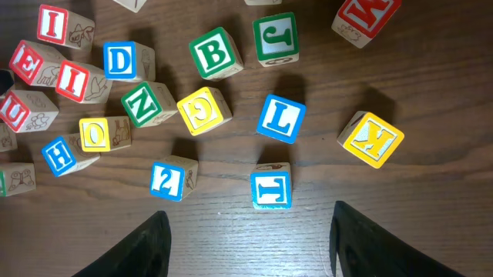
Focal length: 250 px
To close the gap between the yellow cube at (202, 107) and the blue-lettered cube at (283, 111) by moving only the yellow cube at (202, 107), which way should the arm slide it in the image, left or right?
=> Right
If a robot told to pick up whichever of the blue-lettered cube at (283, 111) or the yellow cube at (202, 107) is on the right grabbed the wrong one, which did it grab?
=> The yellow cube
